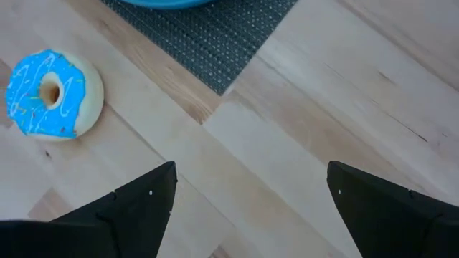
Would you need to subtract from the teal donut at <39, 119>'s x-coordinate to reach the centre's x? No.
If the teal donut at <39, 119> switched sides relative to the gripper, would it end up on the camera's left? No.
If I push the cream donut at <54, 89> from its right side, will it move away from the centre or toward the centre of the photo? Away from the centre.
